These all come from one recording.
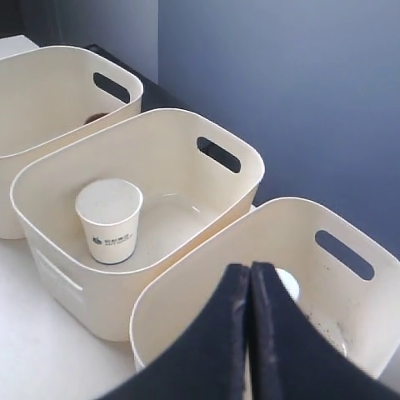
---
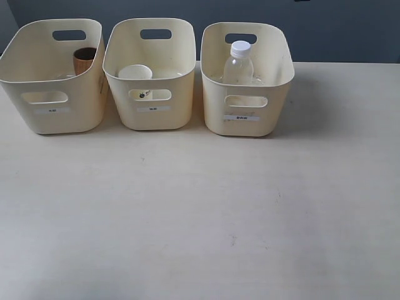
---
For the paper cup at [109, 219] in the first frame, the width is 6.2 cm.
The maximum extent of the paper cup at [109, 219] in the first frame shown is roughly 10.3 cm.
